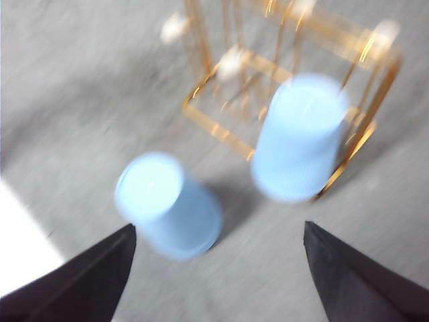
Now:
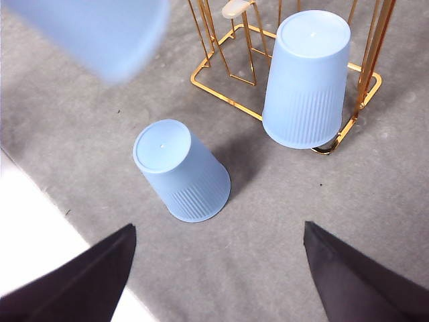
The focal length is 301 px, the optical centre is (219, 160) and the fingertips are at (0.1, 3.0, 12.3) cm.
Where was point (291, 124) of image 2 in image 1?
[282, 180]
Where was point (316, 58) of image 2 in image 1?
[309, 131]
